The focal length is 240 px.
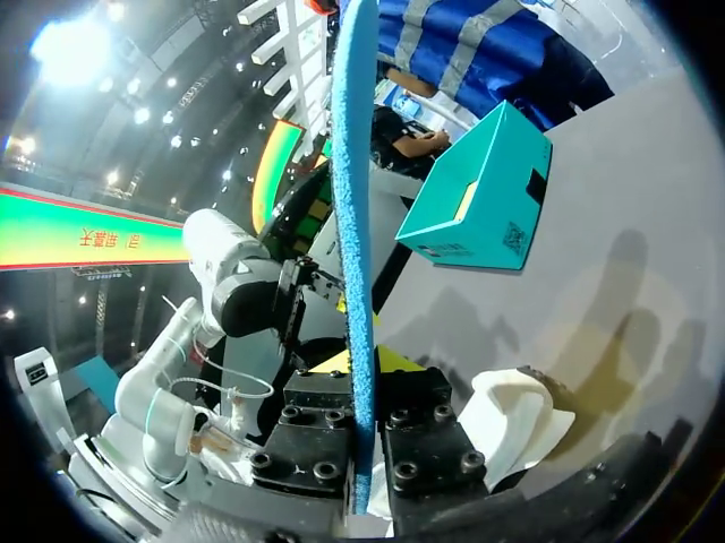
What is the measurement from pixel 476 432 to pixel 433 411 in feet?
0.52

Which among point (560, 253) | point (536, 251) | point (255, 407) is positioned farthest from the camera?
point (255, 407)

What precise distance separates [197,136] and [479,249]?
6.29 metres

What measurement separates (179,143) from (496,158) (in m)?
6.13

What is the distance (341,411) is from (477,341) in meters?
0.35

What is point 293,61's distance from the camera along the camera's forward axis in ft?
15.82

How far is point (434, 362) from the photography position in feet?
1.41

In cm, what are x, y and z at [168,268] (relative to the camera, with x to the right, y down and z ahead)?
(-488.5, 18.2, 447.9)

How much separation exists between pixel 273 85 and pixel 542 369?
7.45 metres

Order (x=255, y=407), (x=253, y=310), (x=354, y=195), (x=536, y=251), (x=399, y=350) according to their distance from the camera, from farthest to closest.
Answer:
(x=255, y=407), (x=399, y=350), (x=536, y=251), (x=253, y=310), (x=354, y=195)

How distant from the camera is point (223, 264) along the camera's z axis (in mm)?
272

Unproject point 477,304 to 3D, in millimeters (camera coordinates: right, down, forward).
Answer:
(207, 80, 404)

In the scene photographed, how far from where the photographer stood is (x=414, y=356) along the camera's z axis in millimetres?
513

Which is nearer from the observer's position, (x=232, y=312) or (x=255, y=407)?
(x=232, y=312)

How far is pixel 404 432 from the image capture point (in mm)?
60

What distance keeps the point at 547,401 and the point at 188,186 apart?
21.874ft

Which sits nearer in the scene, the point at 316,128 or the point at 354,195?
the point at 354,195

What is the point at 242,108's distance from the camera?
474.8 cm

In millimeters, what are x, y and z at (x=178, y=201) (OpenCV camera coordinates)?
(-4631, -1475, 4497)

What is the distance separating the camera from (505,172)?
319mm

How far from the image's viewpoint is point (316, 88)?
6192mm

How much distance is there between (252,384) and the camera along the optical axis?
2.39 meters

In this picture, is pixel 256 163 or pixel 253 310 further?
pixel 256 163
